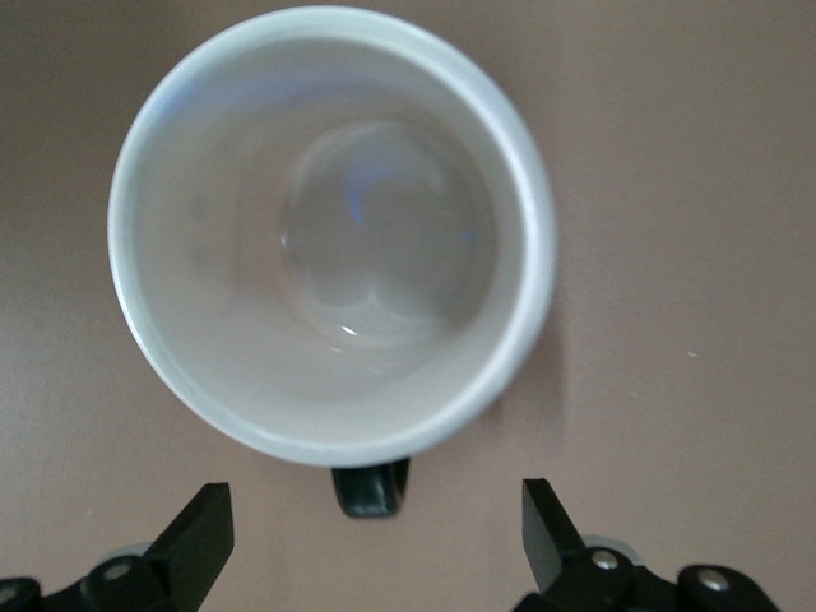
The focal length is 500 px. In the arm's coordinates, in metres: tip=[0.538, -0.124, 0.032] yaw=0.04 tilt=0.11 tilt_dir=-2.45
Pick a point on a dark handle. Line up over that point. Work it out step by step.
Dark handle: at (370, 488)
Going straight down, the gripper lands at: (378, 487)
Error right in the image: about 0.002 m
Error up in the image: about 0.013 m
Image right, in the arm's axes = (cos(yaw), sin(yaw)) = (cos(0.04), sin(0.04)) = (0.999, 0.040)
Image up, in the arm's axes = (-sin(yaw), cos(yaw)) = (-0.040, 0.999)
Move = error right * image right + error up * image up = 0.002 * (0.999, 0.040) + 0.013 * (-0.040, 0.999) = (0.001, 0.013) m
New position = tip + move = (0.538, -0.124) + (0.001, 0.013) = (0.539, -0.111) m
Distance to move = sqrt(0.001^2 + 0.013^2) = 0.013 m
Lined up before moving (within 0.02 m)? 0.013 < 0.02, so yes
